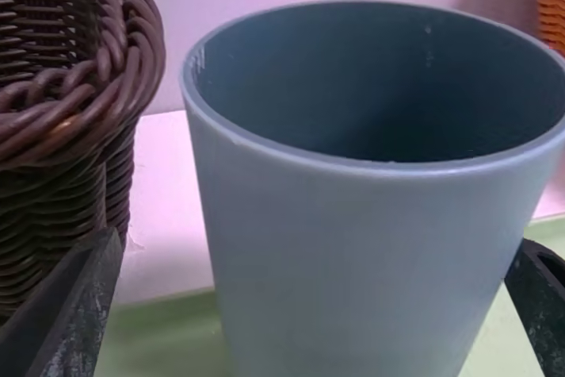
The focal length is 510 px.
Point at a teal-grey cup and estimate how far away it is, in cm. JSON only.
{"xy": [384, 113], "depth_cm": 12.7}
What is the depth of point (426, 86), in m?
0.119
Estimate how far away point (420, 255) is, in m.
0.082
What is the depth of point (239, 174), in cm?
8.1
